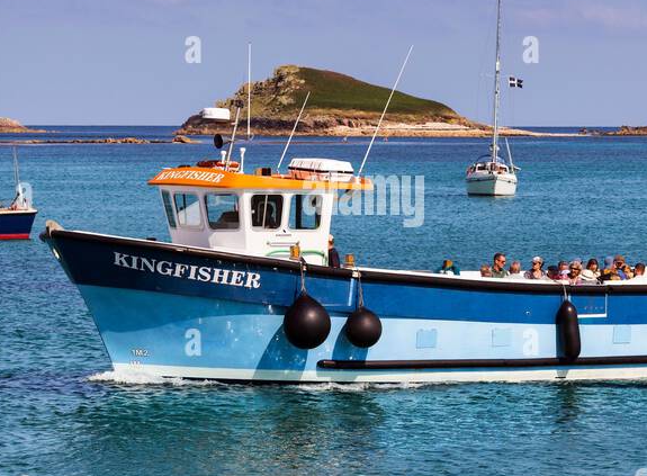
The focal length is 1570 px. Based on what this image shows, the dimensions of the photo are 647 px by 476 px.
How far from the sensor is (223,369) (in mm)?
35923

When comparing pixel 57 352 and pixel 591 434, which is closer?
pixel 591 434

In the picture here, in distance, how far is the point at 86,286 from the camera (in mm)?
35735

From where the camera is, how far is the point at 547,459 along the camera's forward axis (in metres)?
30.9

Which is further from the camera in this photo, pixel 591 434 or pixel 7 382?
pixel 7 382

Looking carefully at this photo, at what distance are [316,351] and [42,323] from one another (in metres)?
19.6

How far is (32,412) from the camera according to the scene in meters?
36.6

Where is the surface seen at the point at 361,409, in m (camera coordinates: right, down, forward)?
(0.86, 3.83, 35.09)

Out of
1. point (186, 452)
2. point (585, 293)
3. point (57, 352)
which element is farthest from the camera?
point (57, 352)

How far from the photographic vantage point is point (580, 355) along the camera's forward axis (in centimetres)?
3746

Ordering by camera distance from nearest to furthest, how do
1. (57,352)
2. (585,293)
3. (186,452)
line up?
(186,452), (585,293), (57,352)

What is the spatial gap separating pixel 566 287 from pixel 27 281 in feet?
113

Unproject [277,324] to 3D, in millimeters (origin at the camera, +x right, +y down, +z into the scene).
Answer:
(-1040, 1958, 35493)

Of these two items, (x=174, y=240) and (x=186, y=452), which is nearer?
(x=186, y=452)

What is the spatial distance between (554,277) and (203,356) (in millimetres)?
8744

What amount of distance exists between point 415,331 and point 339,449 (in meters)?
5.41

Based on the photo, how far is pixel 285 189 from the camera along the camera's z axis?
122 feet

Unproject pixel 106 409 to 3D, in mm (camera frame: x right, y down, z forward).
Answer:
(-4995, 3938, 36267)

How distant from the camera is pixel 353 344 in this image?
117 ft

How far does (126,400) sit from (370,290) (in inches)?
251

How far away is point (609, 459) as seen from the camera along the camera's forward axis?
31.0 meters

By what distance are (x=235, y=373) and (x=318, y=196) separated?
15.8 ft

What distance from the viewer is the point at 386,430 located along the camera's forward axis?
33259 millimetres
